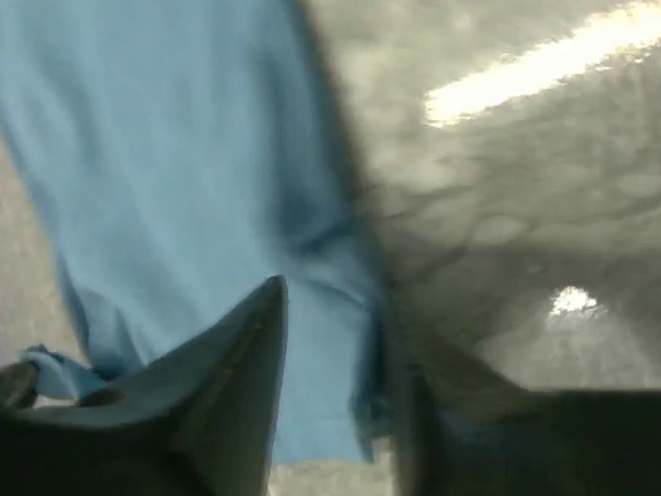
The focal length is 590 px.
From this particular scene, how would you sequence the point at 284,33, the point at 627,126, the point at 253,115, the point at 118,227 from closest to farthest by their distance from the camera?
the point at 627,126 < the point at 284,33 < the point at 253,115 < the point at 118,227

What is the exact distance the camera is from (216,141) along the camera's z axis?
25.3 centimetres

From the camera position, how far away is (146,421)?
0.063 meters

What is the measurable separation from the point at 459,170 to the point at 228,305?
0.155 m

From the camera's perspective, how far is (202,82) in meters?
0.249

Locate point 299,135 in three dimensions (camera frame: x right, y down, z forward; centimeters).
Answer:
(-1.1, -4.0, 20.7)

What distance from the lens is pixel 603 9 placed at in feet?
0.399

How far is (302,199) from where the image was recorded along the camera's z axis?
8.43 inches

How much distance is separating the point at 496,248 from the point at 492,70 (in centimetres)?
4.8

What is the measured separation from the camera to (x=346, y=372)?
0.224 meters

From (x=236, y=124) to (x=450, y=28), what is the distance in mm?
112

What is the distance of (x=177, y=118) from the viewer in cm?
27.3

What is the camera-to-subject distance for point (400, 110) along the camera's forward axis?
0.564 ft

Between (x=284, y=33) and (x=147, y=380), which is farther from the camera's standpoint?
(x=284, y=33)

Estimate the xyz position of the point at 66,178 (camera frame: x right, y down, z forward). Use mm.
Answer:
(-168, -44, 374)

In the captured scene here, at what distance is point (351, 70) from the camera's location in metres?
0.183

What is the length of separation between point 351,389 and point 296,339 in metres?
0.034

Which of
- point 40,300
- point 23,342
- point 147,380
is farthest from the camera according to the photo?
point 23,342

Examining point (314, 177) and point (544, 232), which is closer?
point (544, 232)

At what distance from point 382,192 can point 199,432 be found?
0.129 metres

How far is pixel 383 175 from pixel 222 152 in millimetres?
94

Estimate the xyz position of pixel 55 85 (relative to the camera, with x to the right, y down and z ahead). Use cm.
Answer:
(-16.6, -9.8, 35.2)

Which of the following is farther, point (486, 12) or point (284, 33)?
point (284, 33)
